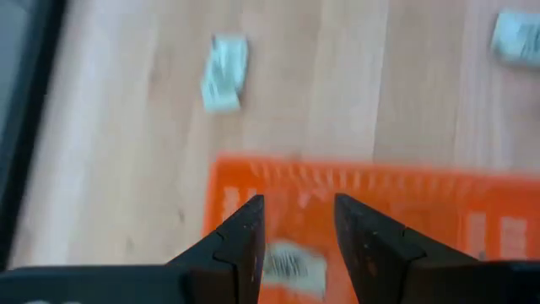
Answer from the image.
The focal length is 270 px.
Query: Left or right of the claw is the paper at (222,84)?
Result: Left
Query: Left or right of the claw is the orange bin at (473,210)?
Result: Right
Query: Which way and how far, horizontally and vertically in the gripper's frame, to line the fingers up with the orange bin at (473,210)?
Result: Right by 0.101 m, down by 0.025 m
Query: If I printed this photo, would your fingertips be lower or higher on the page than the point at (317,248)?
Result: Higher
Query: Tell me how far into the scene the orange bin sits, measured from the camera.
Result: 0.149 m
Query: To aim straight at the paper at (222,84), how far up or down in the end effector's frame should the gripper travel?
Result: Up by 0.034 m
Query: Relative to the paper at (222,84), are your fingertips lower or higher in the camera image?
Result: Lower
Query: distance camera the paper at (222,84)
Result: 0.212 m
